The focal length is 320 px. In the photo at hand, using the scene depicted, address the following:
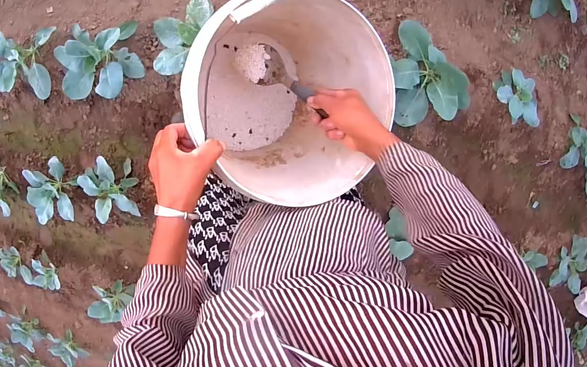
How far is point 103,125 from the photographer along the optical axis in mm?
1186

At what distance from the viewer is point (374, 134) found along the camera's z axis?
429mm

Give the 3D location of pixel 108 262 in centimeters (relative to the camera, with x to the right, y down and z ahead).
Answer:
(-91.6, 40.6, 139.1)

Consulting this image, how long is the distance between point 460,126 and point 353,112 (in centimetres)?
90.1

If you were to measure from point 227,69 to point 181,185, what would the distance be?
0.370 m

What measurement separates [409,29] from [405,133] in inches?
15.18

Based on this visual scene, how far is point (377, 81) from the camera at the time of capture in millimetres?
485

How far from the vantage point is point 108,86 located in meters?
0.922

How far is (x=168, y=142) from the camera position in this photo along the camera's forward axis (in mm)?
361

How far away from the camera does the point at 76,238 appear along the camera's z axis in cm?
140.1

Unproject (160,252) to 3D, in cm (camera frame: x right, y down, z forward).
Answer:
(-15.1, 8.0, 34.0)

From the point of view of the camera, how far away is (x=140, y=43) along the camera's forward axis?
3.270 ft

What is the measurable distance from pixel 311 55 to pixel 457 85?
59.8 cm

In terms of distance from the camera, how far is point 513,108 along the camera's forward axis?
0.952 m

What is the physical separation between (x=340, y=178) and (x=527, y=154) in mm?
1152

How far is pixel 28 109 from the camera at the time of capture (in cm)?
112.1

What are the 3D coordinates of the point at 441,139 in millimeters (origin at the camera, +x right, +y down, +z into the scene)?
(594, -169, 1177)

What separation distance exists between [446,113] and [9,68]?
159.3 centimetres
